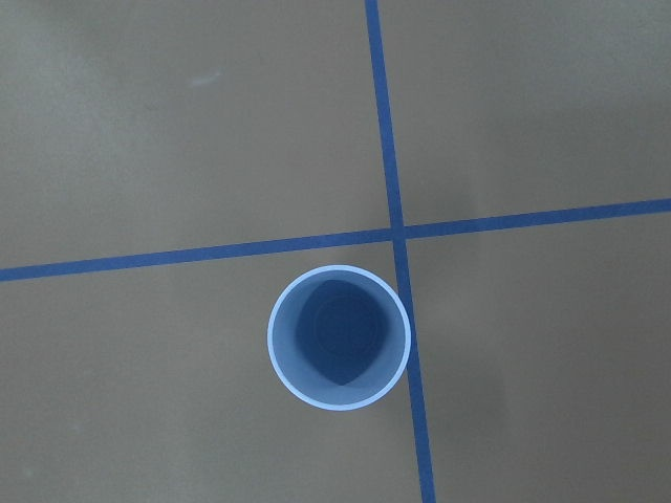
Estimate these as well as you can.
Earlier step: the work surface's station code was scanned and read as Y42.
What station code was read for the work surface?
Y42
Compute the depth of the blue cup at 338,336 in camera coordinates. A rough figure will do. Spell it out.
three hundred seventy-one millimetres
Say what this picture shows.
An open, pale blue cup is seen from above on a grey-brown surface marked with crossing blue lines.
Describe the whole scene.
The view looks down on a plain grey-brown surface divided by two blue lines that cross each other. A round, light blue cup with a darker-looking inside stands just below the crossing, mostly to its left. No other objects and no gripper fingers can be seen.
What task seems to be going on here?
Possibly picking up or placing a cup
